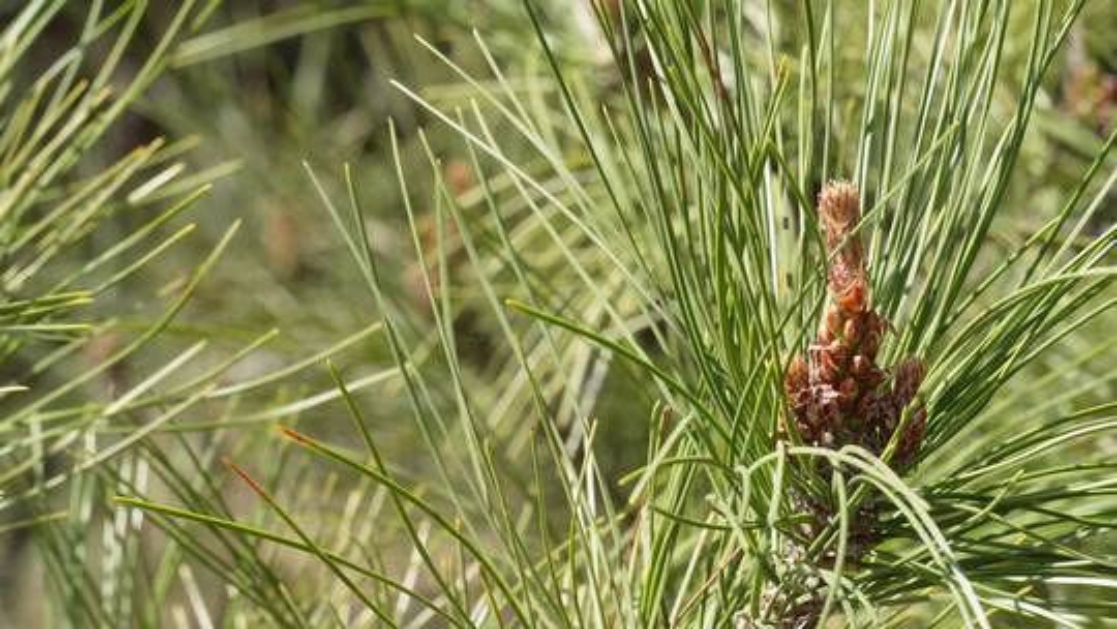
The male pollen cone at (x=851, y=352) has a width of 1.0 inches.
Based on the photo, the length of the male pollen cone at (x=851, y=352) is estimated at 2.1 inches.
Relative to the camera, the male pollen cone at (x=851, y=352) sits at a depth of 22.1 inches.
